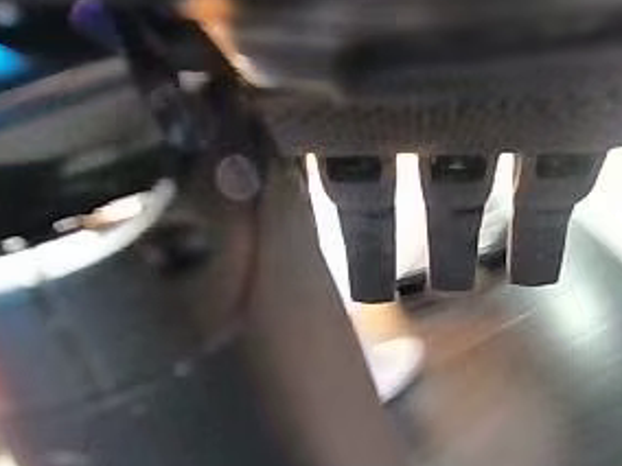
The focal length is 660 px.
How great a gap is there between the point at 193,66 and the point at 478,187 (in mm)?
81

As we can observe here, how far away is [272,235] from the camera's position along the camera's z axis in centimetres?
6.0

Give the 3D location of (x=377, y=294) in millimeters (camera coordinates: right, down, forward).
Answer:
(16, 14, 152)

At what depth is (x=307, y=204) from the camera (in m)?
0.07

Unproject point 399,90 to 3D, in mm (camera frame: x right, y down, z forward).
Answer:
(8, -13, 63)

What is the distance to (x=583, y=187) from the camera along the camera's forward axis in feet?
0.40

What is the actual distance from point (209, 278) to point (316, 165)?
77mm

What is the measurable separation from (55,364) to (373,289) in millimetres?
105

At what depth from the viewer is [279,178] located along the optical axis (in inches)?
2.49

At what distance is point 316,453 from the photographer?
6.1 cm

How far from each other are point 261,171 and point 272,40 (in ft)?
0.04

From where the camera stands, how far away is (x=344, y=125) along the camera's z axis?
8.1 cm

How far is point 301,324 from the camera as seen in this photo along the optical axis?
61 millimetres

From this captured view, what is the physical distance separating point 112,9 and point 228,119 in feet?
0.04

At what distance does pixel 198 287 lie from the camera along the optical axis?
0.172 ft

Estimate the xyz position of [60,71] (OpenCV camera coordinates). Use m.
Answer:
(-0.019, -0.012, 0.055)

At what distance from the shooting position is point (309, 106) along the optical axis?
3.03 inches
